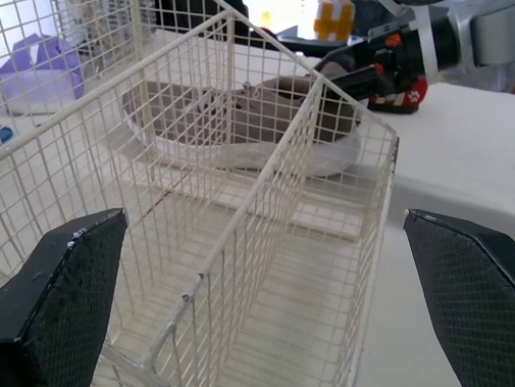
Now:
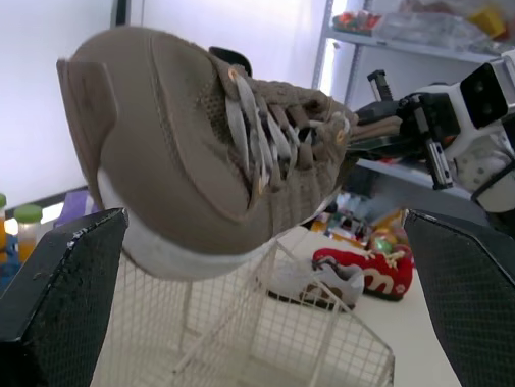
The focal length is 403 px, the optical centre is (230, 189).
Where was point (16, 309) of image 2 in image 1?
on the gripper
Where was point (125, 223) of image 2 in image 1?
on the gripper
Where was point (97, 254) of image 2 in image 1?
on the gripper
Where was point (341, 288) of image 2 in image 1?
hidden
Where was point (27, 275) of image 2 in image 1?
on the gripper
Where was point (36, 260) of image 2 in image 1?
on the gripper
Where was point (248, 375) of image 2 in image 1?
[233, 198]
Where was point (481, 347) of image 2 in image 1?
on the gripper
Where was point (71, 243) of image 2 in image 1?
on the gripper
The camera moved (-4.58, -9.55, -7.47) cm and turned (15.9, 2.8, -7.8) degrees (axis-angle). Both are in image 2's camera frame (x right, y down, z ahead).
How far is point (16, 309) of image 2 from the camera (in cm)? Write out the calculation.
Match in image 1: it moves with the camera, so can't triangulate
Estimated depth ≈ 5.8 cm
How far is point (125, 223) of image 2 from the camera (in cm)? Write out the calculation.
Match in image 1: it moves with the camera, so can't triangulate
Estimated depth ≈ 10.0 cm
